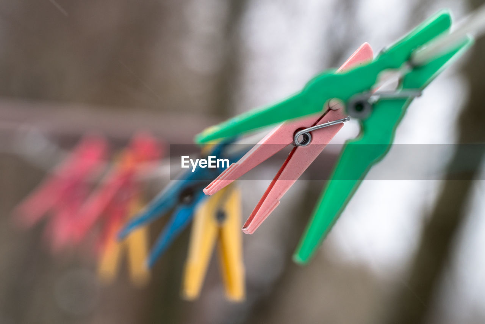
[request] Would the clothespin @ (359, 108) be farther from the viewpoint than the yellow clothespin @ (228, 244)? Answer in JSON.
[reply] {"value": false}
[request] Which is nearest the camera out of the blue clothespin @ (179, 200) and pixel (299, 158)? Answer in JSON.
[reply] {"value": "pixel (299, 158)"}
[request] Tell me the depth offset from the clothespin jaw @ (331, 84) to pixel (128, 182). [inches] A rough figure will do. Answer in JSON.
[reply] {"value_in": 5}
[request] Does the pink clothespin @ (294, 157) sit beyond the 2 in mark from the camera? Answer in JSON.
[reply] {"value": true}
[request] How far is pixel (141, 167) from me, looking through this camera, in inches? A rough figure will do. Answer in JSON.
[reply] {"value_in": 9}
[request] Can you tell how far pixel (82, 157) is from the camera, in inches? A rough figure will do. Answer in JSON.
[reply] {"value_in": 11}
